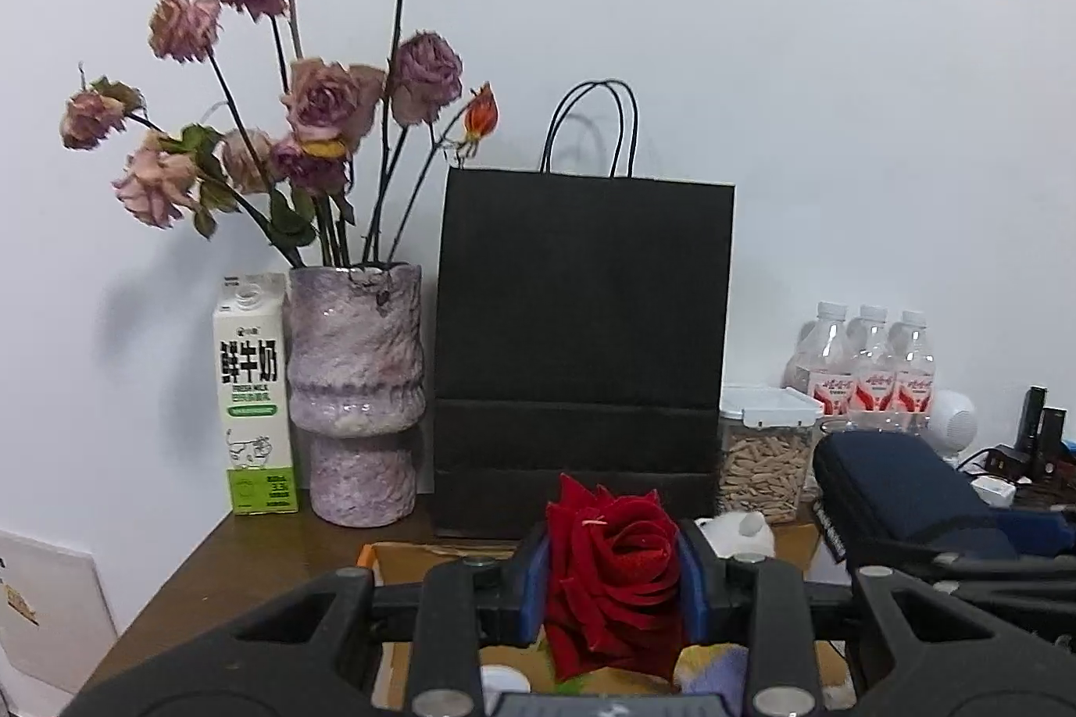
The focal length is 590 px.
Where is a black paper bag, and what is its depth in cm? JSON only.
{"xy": [579, 345], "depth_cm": 49.9}
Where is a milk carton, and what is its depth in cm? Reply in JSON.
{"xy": [249, 331], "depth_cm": 46.1}
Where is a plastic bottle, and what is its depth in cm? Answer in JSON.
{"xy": [817, 370], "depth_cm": 61.1}
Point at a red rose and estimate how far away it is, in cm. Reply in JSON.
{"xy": [613, 610], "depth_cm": 12.8}
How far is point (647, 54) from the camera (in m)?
0.548
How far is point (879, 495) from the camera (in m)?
0.191
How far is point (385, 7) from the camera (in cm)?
49.1
